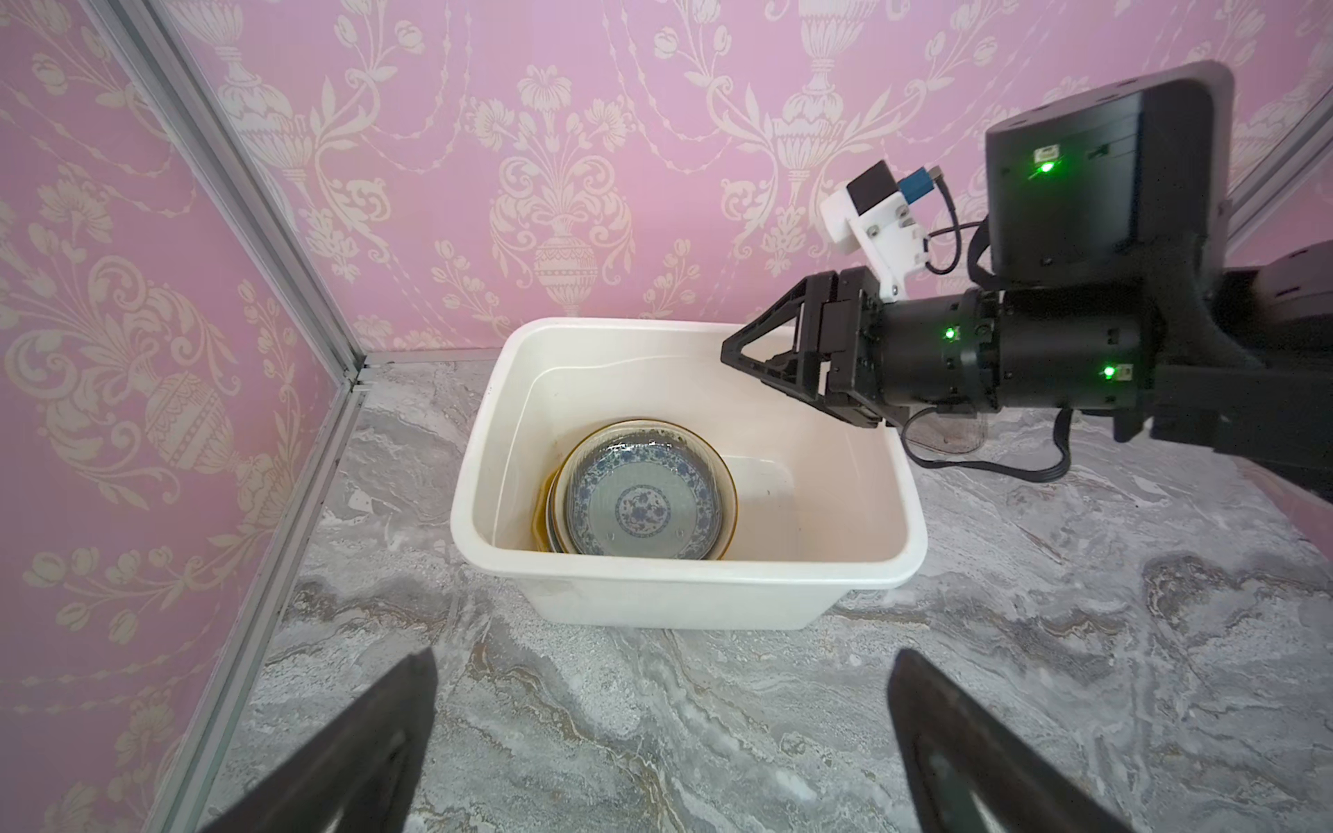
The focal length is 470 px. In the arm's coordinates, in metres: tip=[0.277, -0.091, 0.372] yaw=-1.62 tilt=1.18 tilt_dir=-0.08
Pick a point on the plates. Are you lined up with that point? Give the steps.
Plates: pixel (634, 505)
Where the gripper would land if it went straight down: (629, 800)
Offset right in the image ≈ -0.002 m
Offset up in the image ≈ 0.213 m
Image right, in the arm's axes = (cos(yaw), sin(yaw)) = (cos(-1.62), sin(-1.62)) = (-0.049, -0.999)
Image up, in the arm's axes = (-sin(yaw), cos(yaw)) = (0.999, -0.049)
Move = offset right * image right + offset up * image up = -0.002 * (-0.049, -0.999) + 0.213 * (0.999, -0.049) = (0.213, -0.008) m
New position = tip + move = (0.277, -0.091) + (0.213, -0.008) = (0.490, -0.099) m
Length of the move = sqrt(0.213^2 + (-0.008)^2) = 0.213 m
Lined up (within 0.02 m)? 0.213 >= 0.02, so no
